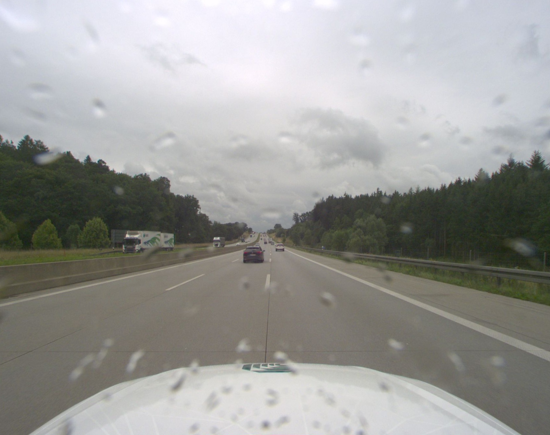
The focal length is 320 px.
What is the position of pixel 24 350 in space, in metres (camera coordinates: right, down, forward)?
(-3.72, 1.93, 4.41)

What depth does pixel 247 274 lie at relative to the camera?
16029mm

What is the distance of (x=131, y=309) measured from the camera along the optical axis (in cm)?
731

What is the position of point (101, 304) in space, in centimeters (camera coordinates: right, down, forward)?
(-465, 228, 809)

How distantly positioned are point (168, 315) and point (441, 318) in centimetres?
570

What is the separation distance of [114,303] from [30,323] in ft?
7.34

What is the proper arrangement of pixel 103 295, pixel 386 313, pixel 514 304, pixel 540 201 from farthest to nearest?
1. pixel 540 201
2. pixel 103 295
3. pixel 514 304
4. pixel 386 313

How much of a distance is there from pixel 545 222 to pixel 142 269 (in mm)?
78109

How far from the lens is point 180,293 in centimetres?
985

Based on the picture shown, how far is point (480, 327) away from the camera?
5.71 metres

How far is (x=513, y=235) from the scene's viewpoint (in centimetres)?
8000

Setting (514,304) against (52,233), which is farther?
(52,233)

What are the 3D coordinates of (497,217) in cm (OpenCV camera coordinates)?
(5553, 39, 8180)

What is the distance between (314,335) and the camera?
521 centimetres

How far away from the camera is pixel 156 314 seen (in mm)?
6829

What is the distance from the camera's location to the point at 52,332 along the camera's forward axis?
17.9 ft

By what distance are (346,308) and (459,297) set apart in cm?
378

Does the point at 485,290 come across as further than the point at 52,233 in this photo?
No

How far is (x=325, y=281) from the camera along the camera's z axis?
1284 centimetres

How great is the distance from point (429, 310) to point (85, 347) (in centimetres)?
691

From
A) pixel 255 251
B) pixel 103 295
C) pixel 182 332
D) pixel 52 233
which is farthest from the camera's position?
pixel 52 233

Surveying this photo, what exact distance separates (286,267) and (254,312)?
14241mm

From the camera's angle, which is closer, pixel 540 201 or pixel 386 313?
pixel 386 313
